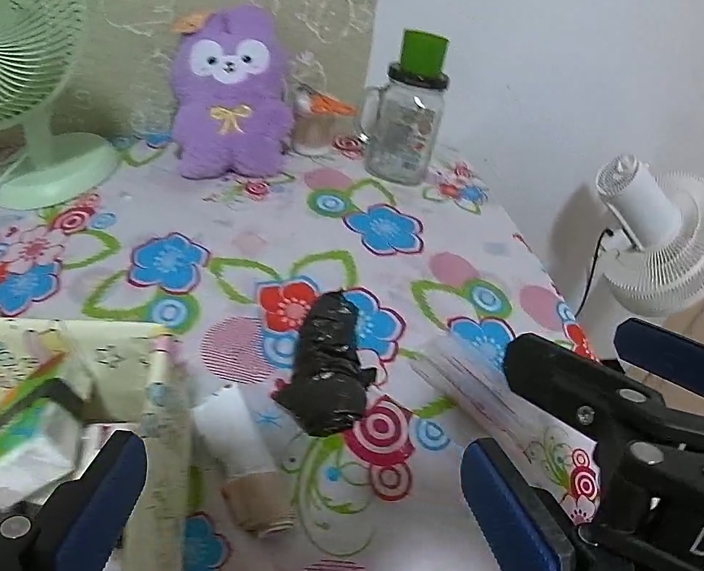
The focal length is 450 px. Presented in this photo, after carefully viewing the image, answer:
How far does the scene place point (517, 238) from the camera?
504 mm

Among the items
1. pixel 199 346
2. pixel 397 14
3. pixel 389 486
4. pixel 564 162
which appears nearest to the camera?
pixel 389 486

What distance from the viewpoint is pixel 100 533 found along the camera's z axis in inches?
2.83

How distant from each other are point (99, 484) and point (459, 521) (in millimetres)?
233

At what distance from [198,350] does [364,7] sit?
487 millimetres

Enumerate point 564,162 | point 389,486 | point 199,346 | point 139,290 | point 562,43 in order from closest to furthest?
point 389,486 → point 199,346 → point 139,290 → point 562,43 → point 564,162

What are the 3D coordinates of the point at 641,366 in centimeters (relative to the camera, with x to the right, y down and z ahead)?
(12.6, 3.2, 16.0)

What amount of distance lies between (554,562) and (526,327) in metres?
0.351

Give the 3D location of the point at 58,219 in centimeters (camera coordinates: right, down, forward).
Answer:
(-30.8, -7.6, 39.6)

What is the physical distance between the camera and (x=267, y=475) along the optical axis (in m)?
0.236

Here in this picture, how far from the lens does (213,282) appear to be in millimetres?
363

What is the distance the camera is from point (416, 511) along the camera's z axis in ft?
0.813

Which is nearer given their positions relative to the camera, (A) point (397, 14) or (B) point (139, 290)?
(B) point (139, 290)

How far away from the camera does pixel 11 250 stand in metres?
0.349

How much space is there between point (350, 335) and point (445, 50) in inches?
13.72

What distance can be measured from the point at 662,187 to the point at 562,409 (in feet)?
2.683

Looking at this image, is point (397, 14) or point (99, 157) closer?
point (99, 157)

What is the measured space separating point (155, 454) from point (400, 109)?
0.448 m

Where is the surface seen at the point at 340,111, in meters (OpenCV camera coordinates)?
(-0.010, -0.203, 0.492)

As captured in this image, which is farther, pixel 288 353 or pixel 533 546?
pixel 288 353

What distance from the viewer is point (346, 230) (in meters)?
0.450

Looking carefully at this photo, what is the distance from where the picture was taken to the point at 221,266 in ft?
1.244

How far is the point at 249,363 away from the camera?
30.9cm
